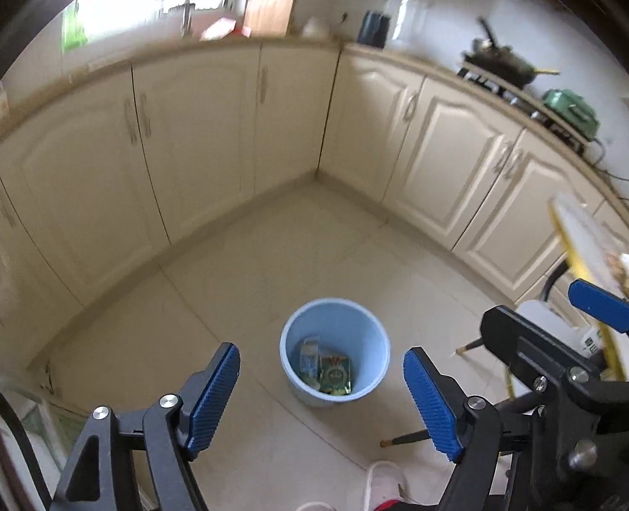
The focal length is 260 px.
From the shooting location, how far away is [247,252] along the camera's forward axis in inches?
39.52

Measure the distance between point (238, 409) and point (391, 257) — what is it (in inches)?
32.42

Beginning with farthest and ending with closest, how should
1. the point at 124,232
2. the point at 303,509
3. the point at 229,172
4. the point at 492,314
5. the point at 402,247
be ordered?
the point at 402,247
the point at 229,172
the point at 124,232
the point at 303,509
the point at 492,314

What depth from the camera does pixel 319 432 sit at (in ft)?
1.99

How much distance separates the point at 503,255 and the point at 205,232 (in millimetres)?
1213

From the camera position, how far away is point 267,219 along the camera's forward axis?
113.7 centimetres

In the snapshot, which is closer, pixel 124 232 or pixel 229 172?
pixel 124 232

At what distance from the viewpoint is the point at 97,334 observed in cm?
66.3

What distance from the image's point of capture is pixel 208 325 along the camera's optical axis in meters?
0.78

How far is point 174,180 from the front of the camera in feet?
2.46

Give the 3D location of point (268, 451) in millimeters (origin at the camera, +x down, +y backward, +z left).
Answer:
(499, -553, 122)

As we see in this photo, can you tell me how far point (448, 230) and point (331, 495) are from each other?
1063 mm

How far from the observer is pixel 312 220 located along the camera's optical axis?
3.868 feet

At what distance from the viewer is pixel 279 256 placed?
1.01m

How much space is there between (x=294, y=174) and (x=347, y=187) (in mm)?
271

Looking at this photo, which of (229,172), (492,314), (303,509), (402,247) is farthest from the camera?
(402,247)

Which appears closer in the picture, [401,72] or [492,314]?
[492,314]

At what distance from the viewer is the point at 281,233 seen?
1.10m

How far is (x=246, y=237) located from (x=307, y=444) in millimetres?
781

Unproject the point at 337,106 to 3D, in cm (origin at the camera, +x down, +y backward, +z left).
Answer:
(-67.7, -107.9, -9.9)

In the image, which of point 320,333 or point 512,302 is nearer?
point 320,333

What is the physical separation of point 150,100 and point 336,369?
0.87 meters

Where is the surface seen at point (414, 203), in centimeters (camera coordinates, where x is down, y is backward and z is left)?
(-23.2, -110.4, -43.5)
